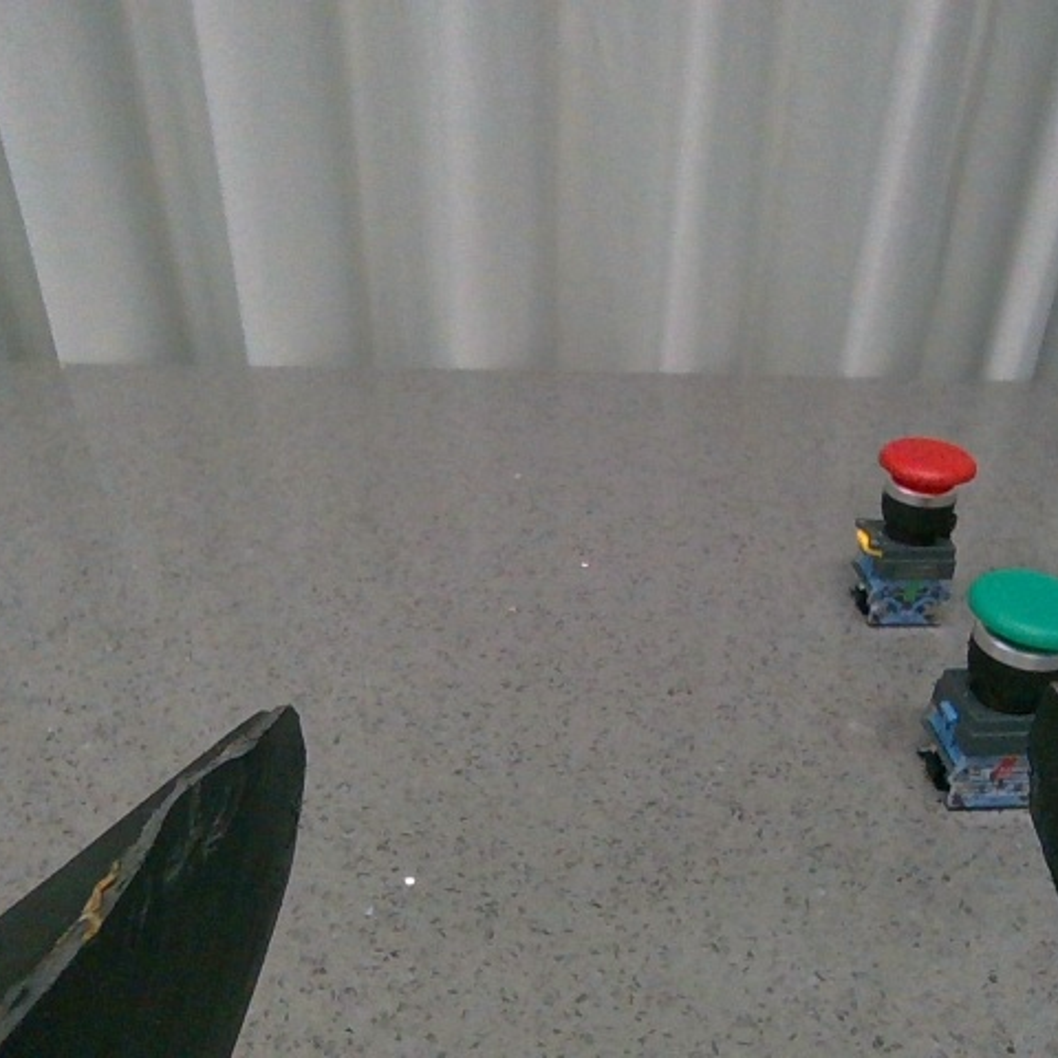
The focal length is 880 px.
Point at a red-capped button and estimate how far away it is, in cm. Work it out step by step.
Position in the image: (926, 463)
Edge pixels: (881, 456), (974, 475)
Size in pixels = sqrt((974 - 881)^2 + (475 - 456)^2) = 95 px
Real size ≈ 3.6 cm
Depth = focal length * real size / size in pixels = 880 * 3.6 / 95 = 33.3 cm
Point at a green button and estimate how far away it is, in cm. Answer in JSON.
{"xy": [1028, 607], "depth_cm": 26.3}
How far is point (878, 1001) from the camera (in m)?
0.231
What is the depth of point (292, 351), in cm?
68.2
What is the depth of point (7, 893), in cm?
25.9
